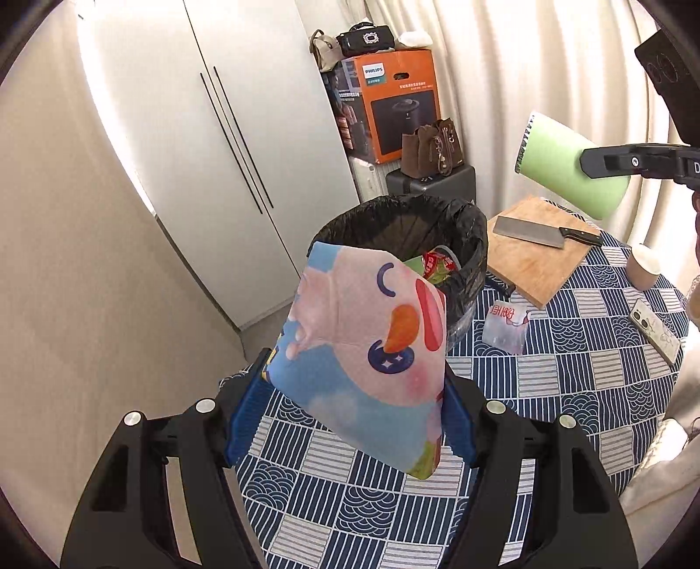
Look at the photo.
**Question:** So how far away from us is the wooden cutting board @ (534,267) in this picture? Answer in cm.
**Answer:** 45.5 cm.

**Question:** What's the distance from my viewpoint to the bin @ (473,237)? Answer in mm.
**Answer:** 315 mm.

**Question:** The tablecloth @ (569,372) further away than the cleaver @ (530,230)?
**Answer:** No.

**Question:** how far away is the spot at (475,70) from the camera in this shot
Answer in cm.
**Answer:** 77.5 cm.

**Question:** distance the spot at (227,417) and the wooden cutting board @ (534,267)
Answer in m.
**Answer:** 0.571 m.

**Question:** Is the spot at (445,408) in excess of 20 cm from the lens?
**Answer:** No.

